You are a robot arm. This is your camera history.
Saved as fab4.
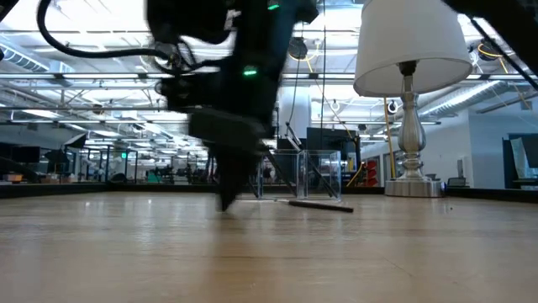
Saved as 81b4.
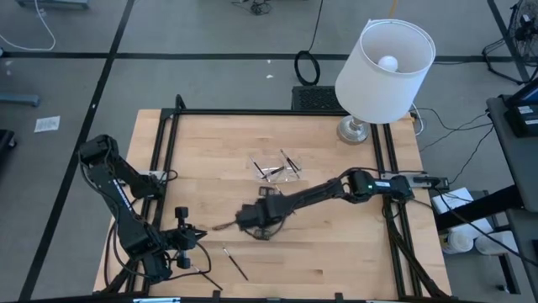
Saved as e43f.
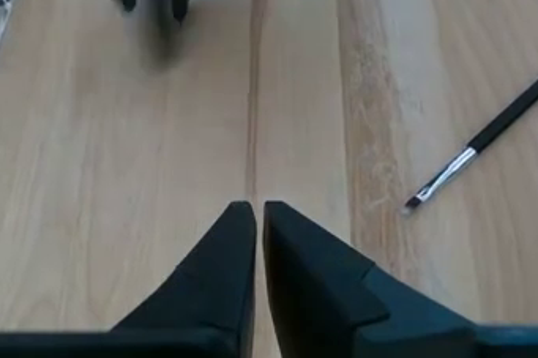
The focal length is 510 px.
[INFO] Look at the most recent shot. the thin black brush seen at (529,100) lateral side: Right.
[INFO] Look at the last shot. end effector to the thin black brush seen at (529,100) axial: 10.7 cm.
